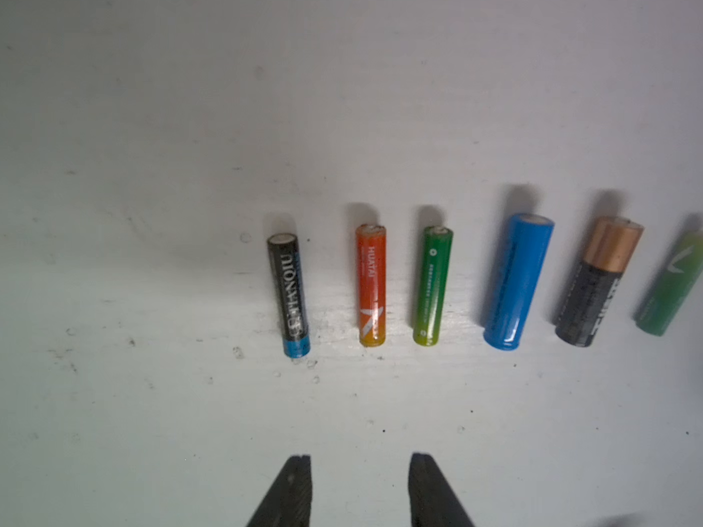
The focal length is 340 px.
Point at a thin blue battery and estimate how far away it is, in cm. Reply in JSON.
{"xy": [530, 229], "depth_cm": 11.3}
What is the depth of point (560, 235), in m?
0.128
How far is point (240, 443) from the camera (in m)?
0.151
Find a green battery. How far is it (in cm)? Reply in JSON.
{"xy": [696, 246], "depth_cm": 13.0}
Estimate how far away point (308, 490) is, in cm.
9.6
